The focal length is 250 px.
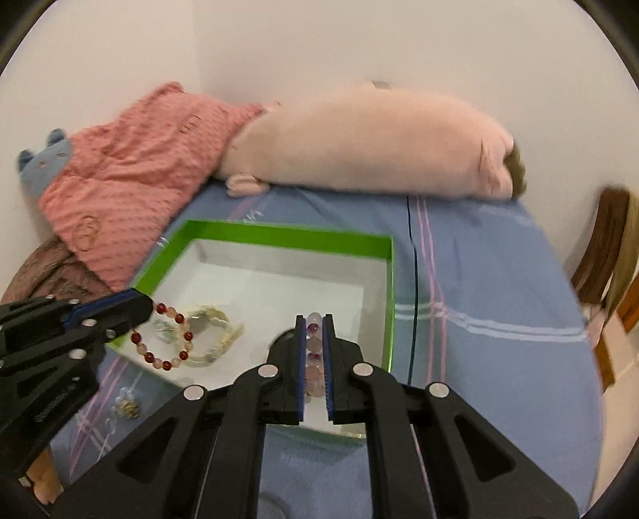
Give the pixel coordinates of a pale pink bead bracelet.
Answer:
(314, 351)

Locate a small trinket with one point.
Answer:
(127,408)

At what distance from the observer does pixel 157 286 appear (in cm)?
26.5

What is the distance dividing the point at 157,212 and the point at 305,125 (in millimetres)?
329

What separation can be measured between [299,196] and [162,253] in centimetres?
29.3

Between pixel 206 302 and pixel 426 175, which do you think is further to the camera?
pixel 426 175

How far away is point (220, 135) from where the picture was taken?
47.7 cm

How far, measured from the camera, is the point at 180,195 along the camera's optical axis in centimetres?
44.8

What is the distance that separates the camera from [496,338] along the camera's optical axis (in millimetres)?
231

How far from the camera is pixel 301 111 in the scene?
44.3cm

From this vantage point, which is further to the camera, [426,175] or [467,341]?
[426,175]

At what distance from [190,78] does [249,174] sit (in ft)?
1.513

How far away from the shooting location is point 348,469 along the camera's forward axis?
0.509 feet

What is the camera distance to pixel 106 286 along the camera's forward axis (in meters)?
0.290

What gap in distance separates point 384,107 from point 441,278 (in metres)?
0.322

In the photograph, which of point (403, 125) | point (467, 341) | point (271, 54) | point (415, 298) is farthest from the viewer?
point (271, 54)

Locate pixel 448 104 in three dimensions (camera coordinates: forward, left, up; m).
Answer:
(0.361, -0.263, 0.310)

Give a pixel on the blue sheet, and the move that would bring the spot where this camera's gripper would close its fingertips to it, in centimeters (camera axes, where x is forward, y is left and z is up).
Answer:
(499, 279), offset (16.9, -28.0, 0.9)

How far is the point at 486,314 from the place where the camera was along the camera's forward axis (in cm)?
25.8

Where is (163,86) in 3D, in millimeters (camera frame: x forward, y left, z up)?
(425, 398, 457)
